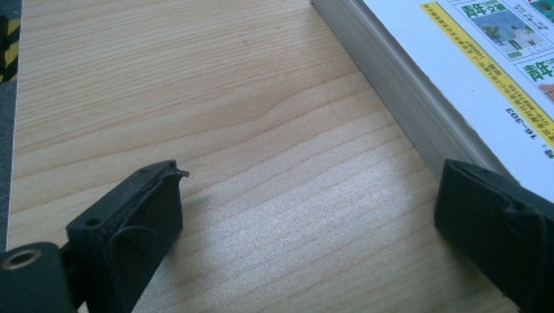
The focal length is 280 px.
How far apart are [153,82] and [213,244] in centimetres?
7.9

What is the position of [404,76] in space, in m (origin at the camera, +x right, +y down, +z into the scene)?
(0.047, -0.029, 0.103)

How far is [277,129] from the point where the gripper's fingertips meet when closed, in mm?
20

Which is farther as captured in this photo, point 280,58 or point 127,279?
point 280,58

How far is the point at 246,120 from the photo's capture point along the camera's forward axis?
0.388 feet

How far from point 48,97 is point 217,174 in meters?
0.09

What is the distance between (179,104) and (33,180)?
62 millimetres

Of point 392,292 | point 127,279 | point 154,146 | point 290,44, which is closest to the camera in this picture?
point 127,279

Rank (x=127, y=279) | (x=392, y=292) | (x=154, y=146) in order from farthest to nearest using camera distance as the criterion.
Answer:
(x=154, y=146)
(x=392, y=292)
(x=127, y=279)

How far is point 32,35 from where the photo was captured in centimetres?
14.3

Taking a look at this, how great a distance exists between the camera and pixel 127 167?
0.360 feet

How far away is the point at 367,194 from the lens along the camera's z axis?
0.10 meters

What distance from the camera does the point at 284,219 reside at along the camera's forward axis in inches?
3.92

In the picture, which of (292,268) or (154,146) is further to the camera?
(154,146)

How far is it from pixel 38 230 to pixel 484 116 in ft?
0.51

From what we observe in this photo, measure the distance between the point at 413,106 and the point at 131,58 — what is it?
0.418 ft

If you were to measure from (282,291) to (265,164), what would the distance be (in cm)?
4.5

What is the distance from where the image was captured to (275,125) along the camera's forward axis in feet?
0.38

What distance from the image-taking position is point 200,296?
0.293 feet

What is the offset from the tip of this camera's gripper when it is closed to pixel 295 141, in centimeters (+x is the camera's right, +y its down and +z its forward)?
(-0.3, -1.2, 0.1)

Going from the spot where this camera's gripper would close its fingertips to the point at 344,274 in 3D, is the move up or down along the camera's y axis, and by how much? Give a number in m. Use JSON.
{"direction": "down", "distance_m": 0.032}

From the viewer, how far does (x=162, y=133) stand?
11.6 cm

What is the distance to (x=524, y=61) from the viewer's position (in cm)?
10.5

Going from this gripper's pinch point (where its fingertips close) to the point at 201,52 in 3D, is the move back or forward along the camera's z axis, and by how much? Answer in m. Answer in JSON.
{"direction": "forward", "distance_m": 0.023}

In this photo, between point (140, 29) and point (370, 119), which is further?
point (140, 29)

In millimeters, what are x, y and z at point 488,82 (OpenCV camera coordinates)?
(74, -26, 98)

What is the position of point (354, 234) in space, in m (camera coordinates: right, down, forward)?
(0.027, 0.027, 0.097)
